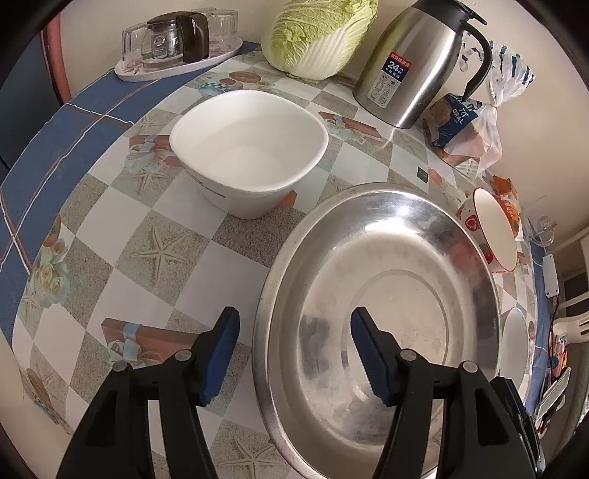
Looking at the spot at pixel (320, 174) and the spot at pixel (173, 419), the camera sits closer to the spot at pixel (173, 419).
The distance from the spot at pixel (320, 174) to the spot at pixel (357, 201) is 9 centimetres.
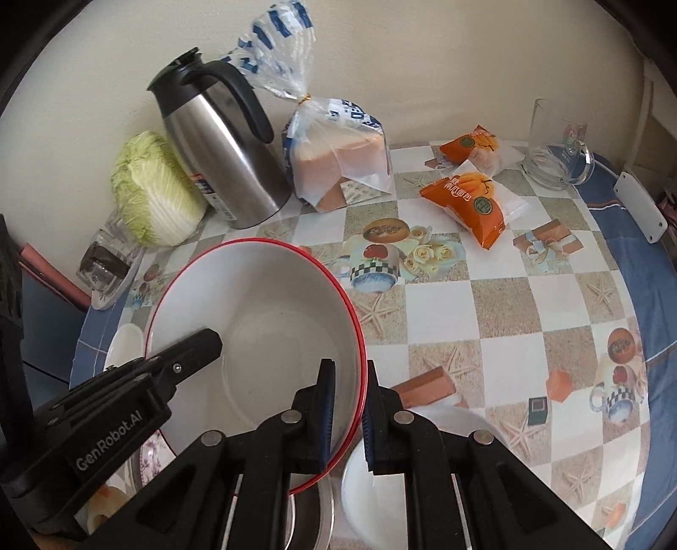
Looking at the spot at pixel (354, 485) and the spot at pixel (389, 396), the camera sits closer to the spot at pixel (389, 396).
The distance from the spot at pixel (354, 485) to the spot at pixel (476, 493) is 12 centimetres.
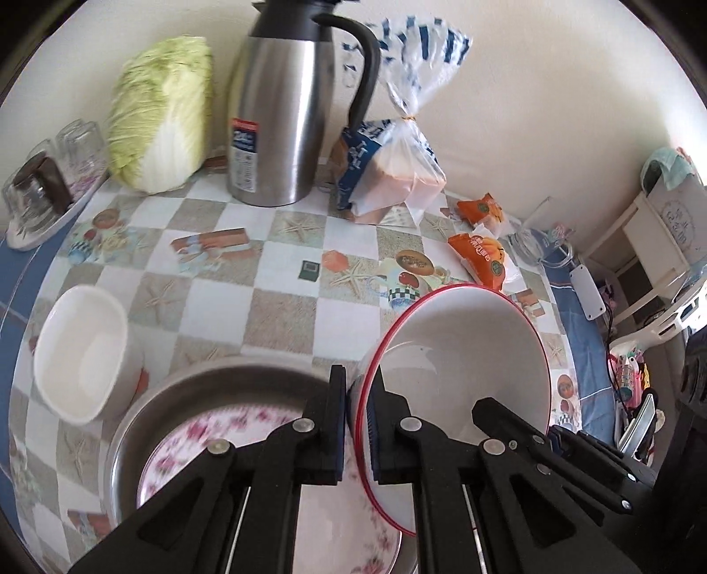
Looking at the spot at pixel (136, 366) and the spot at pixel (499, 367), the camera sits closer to the spot at pixel (499, 367).
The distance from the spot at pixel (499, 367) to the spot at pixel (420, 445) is 10 centimetres.
